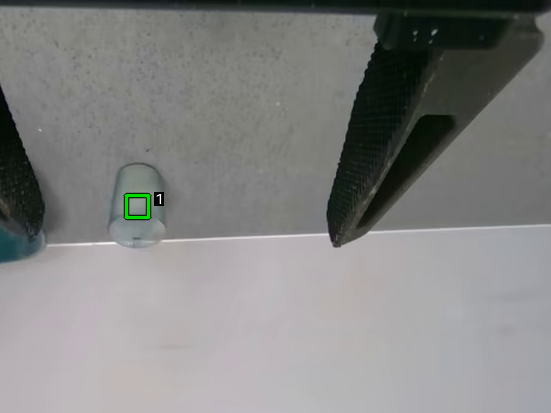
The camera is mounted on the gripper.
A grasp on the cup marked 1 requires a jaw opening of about 74 mm.
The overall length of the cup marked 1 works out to 130 mm.
